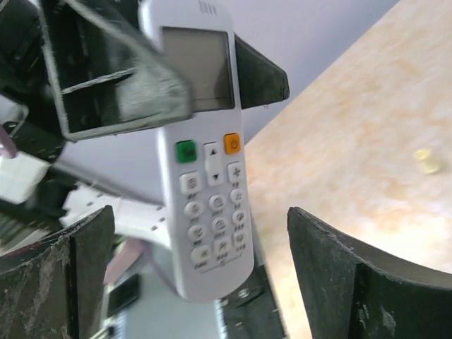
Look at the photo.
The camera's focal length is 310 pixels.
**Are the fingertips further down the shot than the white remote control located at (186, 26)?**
Yes.

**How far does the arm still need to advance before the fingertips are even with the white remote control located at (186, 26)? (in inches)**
Approximately 1.9 inches.

